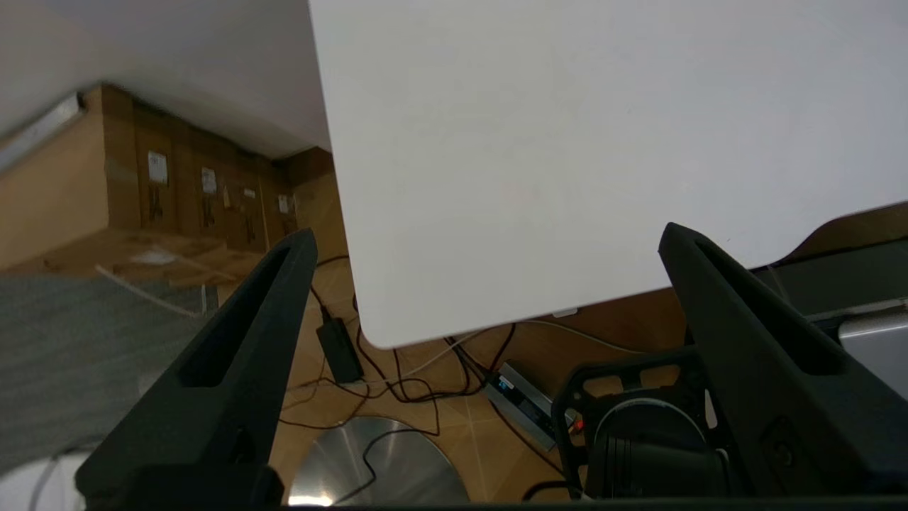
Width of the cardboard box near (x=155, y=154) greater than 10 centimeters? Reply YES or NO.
NO
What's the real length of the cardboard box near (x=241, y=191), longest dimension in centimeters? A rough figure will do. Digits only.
28
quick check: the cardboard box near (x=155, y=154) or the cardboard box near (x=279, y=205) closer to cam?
cardboard box near (x=155, y=154)
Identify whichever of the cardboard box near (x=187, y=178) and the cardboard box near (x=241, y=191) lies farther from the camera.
cardboard box near (x=241, y=191)
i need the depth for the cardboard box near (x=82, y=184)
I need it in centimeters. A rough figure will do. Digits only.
93
